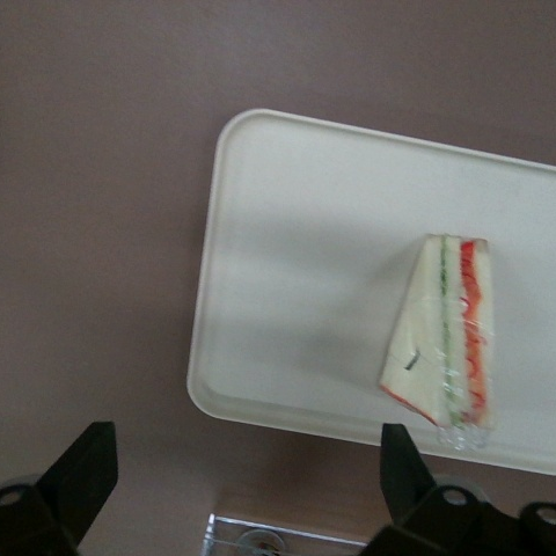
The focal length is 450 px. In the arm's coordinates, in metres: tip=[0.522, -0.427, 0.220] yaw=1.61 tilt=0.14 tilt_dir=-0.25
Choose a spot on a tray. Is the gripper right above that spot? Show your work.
Tray: pixel (324, 207)
Spot straight below the gripper: (279, 269)
Error right in the image ≈ 0.036 m
Error up in the image ≈ 0.051 m
Image right, in the arm's axes = (cos(yaw), sin(yaw)) = (cos(1.61), sin(1.61)) = (-0.039, 0.999)
Image up, in the arm's axes = (-sin(yaw), cos(yaw)) = (-0.999, -0.039)
Move = error right · image right + error up · image up = 0.036 · (-0.039, 0.999) + 0.051 · (-0.999, -0.039) = (-0.052, 0.034) m
Target = tip + move = (0.522, -0.427) + (-0.052, 0.034) = (0.470, -0.393) m
Distance to move = √((-0.052)² + 0.034²) = 0.062 m
Lined up (within 0.02 m)? 0.062 ≥ 0.02, so no
